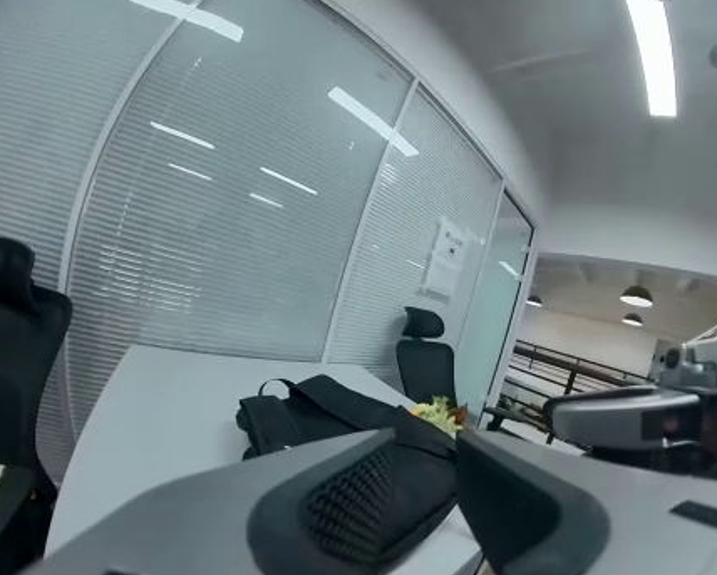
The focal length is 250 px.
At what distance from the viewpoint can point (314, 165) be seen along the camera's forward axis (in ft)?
3.528

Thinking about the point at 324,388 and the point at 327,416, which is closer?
the point at 327,416

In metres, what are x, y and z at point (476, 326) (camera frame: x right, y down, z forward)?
(0.978, 0.319, 1.931)

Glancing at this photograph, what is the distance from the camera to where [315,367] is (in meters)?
1.137

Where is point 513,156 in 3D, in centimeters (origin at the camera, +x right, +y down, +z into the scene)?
(131.9, -122.4, 187.0)

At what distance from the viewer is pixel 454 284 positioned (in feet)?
5.517

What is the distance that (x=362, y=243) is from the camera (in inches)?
49.58

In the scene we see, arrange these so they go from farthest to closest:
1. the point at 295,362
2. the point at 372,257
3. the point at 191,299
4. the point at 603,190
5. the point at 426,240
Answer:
the point at 603,190, the point at 426,240, the point at 372,257, the point at 295,362, the point at 191,299

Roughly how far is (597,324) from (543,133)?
12.893ft

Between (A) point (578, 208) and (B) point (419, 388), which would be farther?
(A) point (578, 208)

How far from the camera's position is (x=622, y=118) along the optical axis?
1.385 metres

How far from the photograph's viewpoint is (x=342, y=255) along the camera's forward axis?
1213mm

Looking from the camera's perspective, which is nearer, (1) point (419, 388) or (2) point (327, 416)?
(2) point (327, 416)

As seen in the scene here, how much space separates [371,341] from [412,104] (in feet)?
4.468

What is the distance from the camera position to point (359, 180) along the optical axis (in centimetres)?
119.6

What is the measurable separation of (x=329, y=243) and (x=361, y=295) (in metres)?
0.306

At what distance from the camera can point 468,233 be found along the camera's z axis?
1681 mm

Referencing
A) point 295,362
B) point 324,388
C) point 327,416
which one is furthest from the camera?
point 295,362

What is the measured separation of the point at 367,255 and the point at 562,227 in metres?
2.372

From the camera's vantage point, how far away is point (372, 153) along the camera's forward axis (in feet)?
3.953

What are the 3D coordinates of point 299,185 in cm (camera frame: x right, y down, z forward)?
(-25.9, -42.8, 106.2)

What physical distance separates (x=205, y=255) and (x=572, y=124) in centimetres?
339.3

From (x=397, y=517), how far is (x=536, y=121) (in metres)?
3.354
